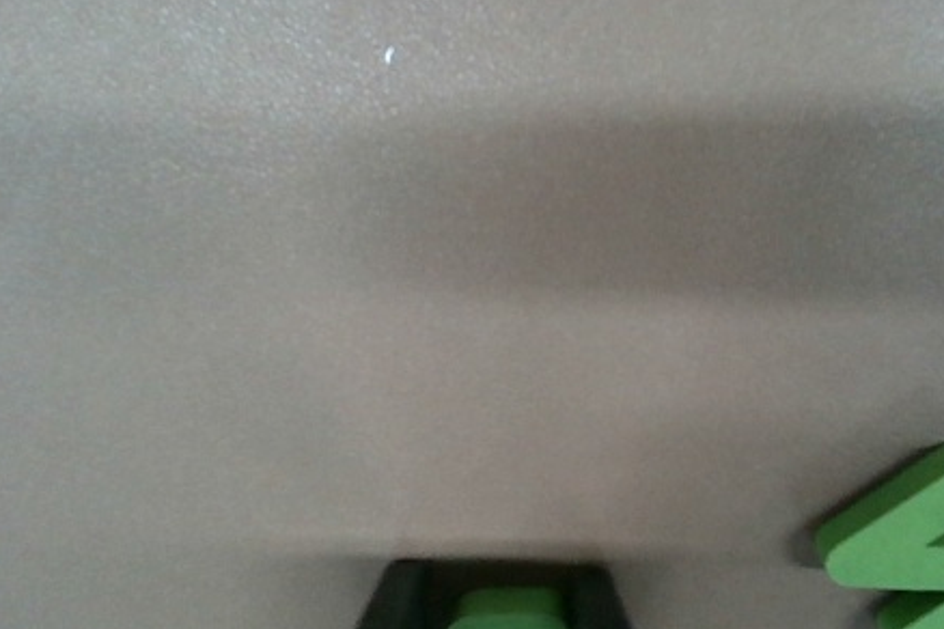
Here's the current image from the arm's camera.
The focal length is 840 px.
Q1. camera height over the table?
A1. 14.0 cm

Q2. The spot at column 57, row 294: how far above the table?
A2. 0.0 cm

